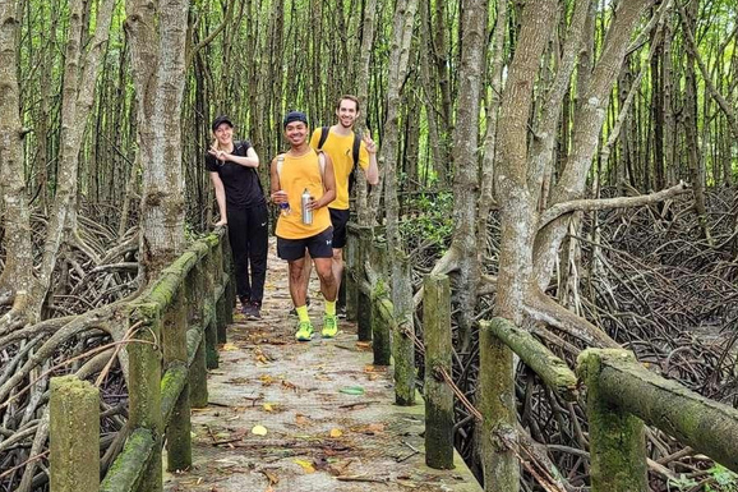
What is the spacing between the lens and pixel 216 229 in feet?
20.0

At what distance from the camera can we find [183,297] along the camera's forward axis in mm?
3122

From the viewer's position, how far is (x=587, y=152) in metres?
3.83

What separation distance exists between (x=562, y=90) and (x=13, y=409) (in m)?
2.83

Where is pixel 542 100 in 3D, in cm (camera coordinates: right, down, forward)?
(164, -138, 797)

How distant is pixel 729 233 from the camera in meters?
9.35

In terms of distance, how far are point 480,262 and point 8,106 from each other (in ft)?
8.64

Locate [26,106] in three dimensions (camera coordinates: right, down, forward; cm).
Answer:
(-612, -248, 1476)

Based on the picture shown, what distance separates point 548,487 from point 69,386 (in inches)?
46.1

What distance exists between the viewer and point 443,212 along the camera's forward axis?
844 centimetres

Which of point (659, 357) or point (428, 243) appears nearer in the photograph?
point (659, 357)

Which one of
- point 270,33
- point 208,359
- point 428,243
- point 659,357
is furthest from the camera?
point 270,33

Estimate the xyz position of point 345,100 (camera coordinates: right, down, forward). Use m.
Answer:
(-0.16, -0.98, 5.62)

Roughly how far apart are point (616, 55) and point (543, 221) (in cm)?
79

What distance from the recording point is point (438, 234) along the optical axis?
7.49 meters

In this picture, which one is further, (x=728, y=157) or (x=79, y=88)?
(x=728, y=157)

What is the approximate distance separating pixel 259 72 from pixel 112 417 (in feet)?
34.6

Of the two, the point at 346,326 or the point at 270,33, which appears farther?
the point at 270,33

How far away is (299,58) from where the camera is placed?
15557 millimetres

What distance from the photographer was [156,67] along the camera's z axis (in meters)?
3.57

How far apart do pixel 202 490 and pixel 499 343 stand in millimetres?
1328

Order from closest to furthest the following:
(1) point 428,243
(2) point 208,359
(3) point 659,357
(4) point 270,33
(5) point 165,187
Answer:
(5) point 165,187 < (2) point 208,359 < (3) point 659,357 < (1) point 428,243 < (4) point 270,33

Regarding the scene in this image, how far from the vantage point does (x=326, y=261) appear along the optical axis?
5.48 m
